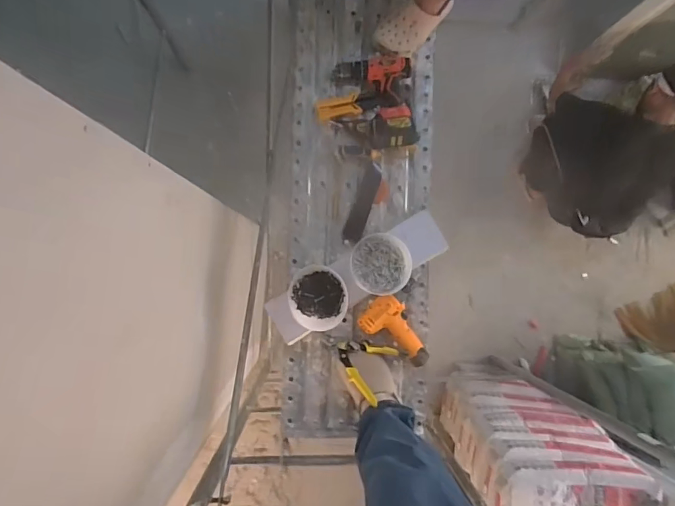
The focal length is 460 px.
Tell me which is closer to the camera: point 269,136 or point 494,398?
point 269,136

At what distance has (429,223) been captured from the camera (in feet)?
4.052

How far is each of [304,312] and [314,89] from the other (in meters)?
0.588

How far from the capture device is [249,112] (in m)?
2.445

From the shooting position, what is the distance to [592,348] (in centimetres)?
236.5

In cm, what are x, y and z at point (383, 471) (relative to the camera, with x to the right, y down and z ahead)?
(7.8, 36.9, 78.4)

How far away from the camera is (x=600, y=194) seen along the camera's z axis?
2067 mm

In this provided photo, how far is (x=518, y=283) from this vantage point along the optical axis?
249.3cm

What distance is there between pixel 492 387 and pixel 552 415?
0.279 m

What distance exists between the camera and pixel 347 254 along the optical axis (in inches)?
47.53

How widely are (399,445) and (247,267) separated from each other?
2.820 feet

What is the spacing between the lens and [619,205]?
208.5cm

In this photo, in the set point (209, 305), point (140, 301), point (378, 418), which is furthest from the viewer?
point (209, 305)

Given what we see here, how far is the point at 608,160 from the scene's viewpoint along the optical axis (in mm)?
1986

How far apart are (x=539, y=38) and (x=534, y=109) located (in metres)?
0.358

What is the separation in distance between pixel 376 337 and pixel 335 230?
0.305m

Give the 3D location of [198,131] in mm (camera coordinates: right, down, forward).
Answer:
(-691, -606, 2318)

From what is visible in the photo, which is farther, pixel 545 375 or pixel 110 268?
pixel 545 375

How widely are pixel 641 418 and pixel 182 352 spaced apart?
1.957m

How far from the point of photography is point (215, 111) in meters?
2.478

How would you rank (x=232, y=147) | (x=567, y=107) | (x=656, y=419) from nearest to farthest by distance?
(x=656, y=419) → (x=567, y=107) → (x=232, y=147)

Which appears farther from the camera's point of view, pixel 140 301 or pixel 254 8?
pixel 254 8

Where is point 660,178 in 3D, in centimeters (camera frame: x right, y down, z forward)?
(141.7, -32.9, 202.8)
